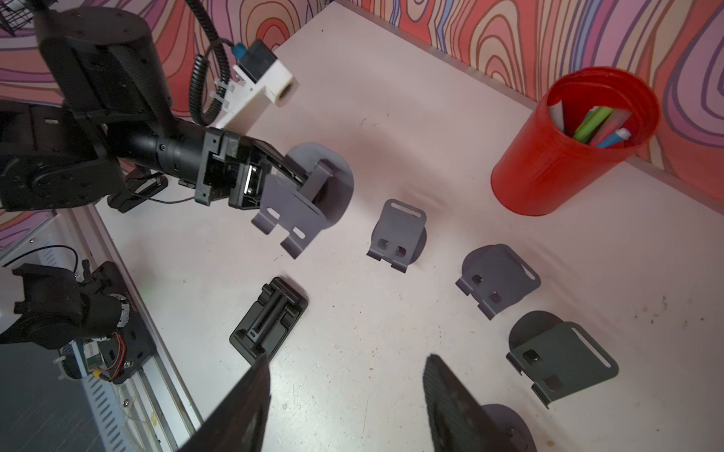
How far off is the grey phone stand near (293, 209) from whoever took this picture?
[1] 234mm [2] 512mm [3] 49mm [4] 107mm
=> 1
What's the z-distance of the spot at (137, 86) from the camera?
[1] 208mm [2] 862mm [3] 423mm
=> 1
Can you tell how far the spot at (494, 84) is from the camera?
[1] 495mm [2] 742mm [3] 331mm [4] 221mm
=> 1
